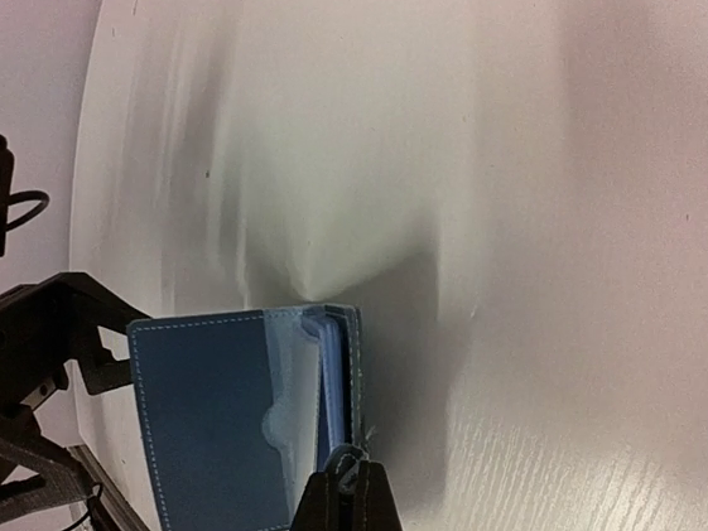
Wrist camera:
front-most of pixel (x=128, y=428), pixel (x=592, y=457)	pixel (x=592, y=457)
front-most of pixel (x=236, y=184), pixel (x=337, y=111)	pixel (x=337, y=111)
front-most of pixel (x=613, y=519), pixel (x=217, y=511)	pixel (x=613, y=519)
